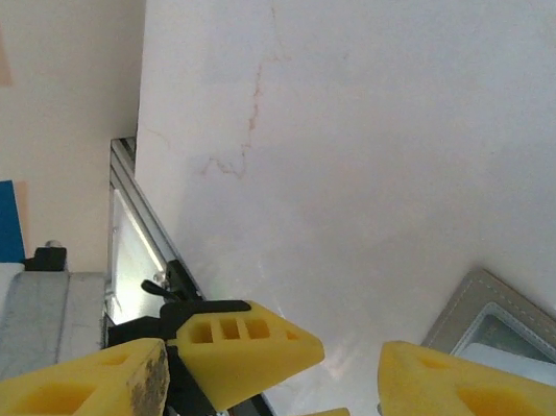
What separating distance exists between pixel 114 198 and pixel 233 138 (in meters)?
0.360

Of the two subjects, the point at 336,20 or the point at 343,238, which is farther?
the point at 343,238

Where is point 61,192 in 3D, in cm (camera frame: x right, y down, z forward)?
(-30.0, -2.2, 55.7)

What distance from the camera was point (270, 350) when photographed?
16.9cm

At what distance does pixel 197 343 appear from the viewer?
16.3 cm

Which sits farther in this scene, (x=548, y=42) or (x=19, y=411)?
(x=548, y=42)

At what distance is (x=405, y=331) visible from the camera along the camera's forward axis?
0.681 feet

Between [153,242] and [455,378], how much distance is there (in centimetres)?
45.6

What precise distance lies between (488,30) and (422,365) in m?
0.128

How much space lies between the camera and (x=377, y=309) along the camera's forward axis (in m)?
0.220

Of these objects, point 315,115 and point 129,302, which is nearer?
point 315,115

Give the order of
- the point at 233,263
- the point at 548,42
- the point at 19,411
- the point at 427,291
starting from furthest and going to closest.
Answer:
the point at 233,263 → the point at 427,291 → the point at 548,42 → the point at 19,411

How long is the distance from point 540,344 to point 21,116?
52.4 centimetres

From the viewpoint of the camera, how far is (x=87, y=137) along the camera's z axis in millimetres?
528

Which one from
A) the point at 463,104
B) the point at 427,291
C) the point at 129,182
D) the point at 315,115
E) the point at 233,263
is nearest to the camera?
the point at 463,104

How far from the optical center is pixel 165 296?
17.36 inches

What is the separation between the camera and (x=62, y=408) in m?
0.072

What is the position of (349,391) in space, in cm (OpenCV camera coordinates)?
(4.4, 11.3, 25.2)

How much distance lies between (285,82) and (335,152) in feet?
0.187

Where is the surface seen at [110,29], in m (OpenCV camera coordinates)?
(-0.190, -0.202, 0.457)

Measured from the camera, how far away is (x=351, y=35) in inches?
7.85

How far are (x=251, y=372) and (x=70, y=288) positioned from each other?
3.76 inches

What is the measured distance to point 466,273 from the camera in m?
0.175
